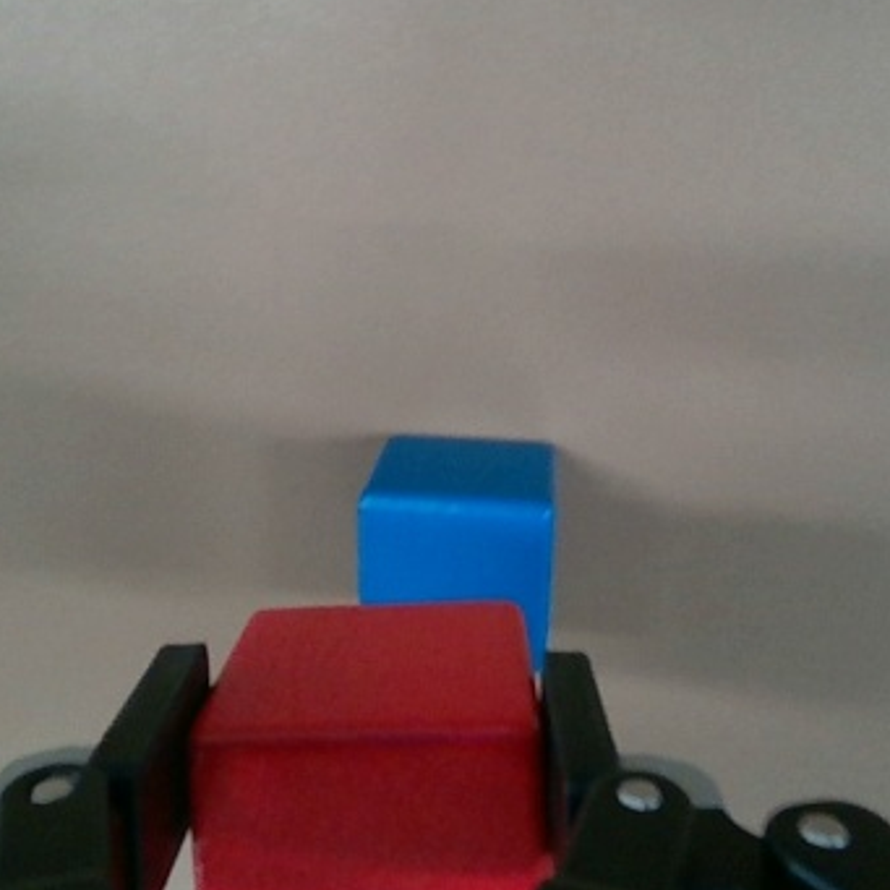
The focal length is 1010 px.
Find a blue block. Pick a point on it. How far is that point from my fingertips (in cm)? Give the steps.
Where the fingertips would meet: pixel (381, 706), depth ≈ 16.4 cm
Blue block: pixel (455, 510), depth ≈ 25.5 cm
Forward = object depth − fingertip depth = 25.5 − 16.4 = 9.1 cm
Right of the fingertips ≈ 1.3 cm
Down from the fingertips ≈ -1.6 cm
Straight-line distance = √(forward² + right² + down²) = √(9.1² + 1.3² + (-1.6)²) = 9.3 cm
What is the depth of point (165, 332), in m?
0.300
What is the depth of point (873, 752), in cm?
30.7
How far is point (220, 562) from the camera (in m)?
0.315
